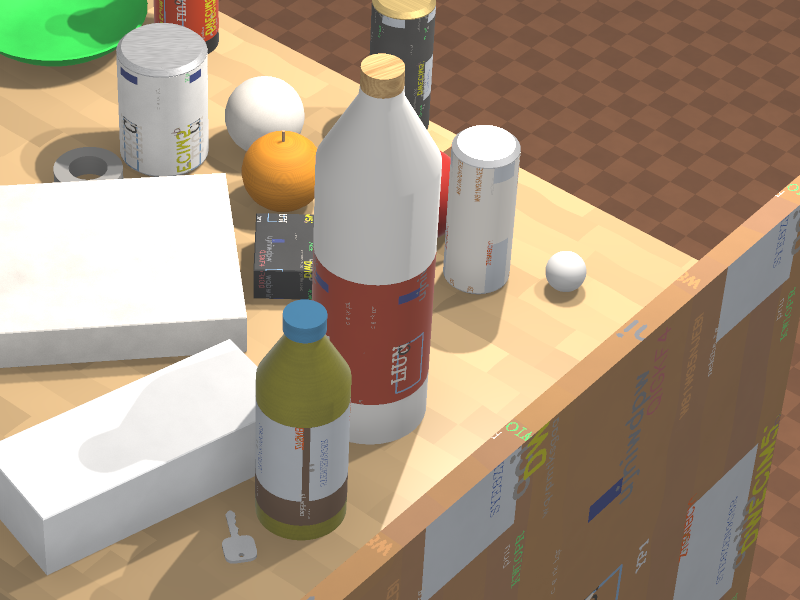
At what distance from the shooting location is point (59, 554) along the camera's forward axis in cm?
173.8

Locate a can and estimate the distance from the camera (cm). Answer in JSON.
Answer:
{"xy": [163, 99], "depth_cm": 202.9}

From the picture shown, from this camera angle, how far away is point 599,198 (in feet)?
11.431

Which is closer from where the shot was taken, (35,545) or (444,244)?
(35,545)

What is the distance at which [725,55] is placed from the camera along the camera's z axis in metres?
3.759

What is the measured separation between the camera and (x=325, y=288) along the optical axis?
1.777 m

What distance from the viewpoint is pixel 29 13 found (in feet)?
7.387

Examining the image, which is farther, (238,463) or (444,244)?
(444,244)

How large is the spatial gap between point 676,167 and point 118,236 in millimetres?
1696

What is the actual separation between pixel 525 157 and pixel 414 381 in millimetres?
1743

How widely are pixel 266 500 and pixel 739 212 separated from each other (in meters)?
1.817

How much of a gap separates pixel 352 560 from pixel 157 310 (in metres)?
0.377

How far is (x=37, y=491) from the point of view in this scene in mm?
1726

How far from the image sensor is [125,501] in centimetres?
174.9

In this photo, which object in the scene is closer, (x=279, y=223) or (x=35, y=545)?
(x=35, y=545)

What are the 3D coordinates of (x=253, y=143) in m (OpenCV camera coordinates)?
(-0.119, -0.127, 2.041)

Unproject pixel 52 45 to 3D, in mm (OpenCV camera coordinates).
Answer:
(-307, -225, 2216)

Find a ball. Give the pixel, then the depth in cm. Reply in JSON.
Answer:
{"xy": [565, 271], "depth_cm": 197.4}

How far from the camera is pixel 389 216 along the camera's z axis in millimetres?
1715
